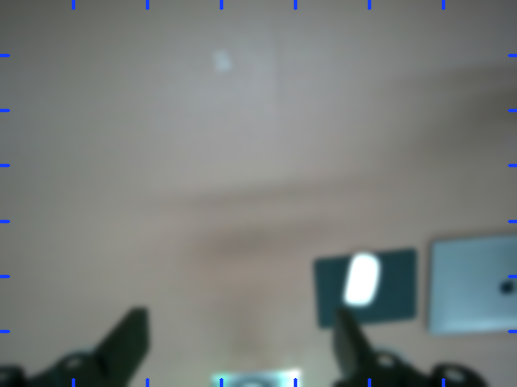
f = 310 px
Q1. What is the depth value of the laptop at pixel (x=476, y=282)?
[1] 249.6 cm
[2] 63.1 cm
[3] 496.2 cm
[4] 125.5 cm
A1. [2]

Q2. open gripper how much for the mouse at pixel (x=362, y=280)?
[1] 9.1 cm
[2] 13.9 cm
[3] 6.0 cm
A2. [3]

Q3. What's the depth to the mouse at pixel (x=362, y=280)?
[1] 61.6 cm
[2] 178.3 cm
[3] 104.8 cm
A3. [1]

